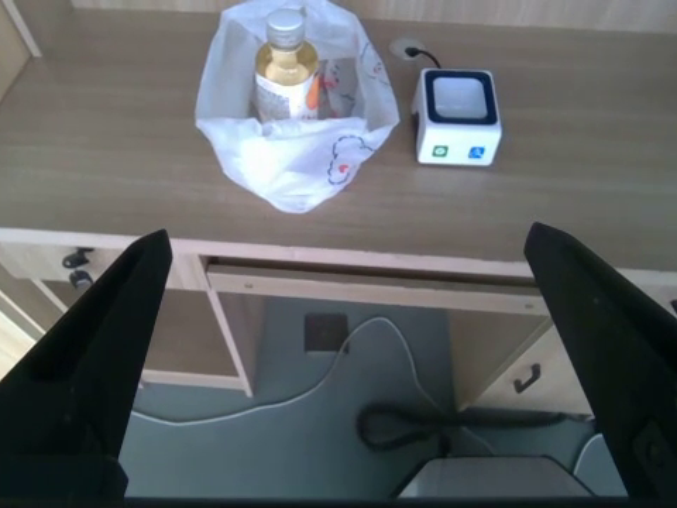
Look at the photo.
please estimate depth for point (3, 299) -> 67.7 cm
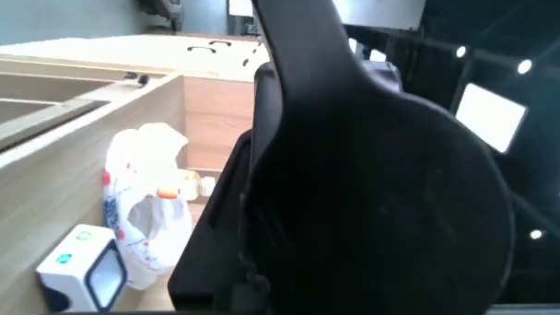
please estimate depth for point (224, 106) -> 100.2 cm
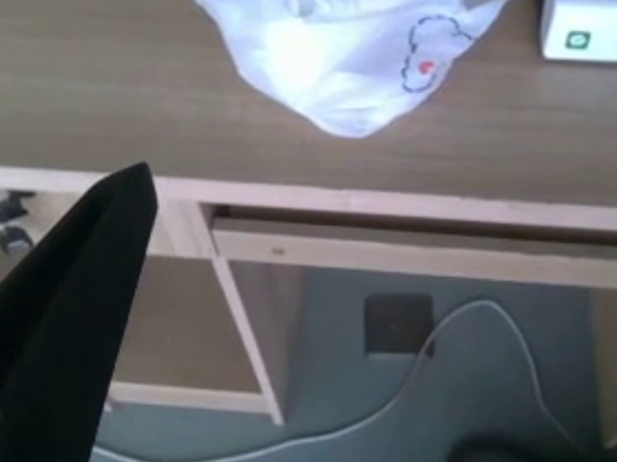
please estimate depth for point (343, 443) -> 114.9 cm
